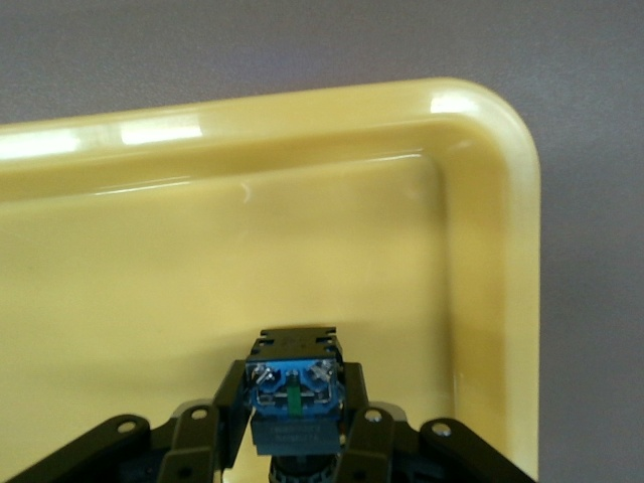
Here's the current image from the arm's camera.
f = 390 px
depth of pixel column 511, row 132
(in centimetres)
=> I'd say 13.1 centimetres.
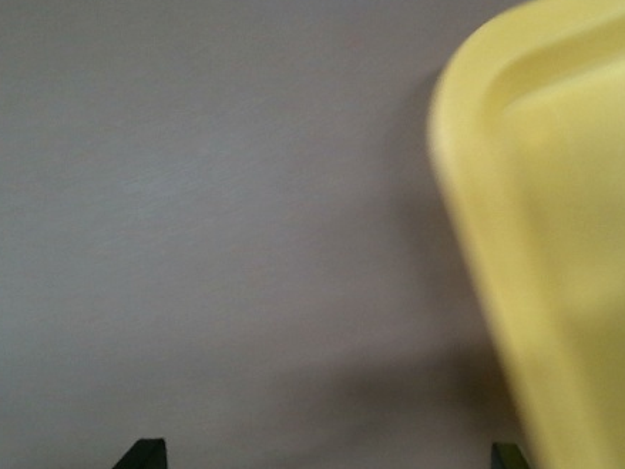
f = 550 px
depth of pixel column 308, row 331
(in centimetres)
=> I'd say 21.9 centimetres.
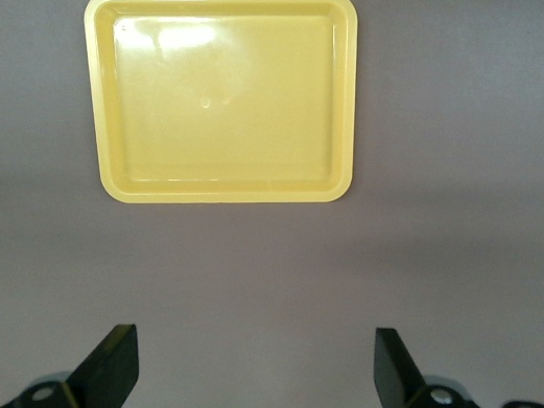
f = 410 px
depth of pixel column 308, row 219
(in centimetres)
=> I'd say 57.8 centimetres.
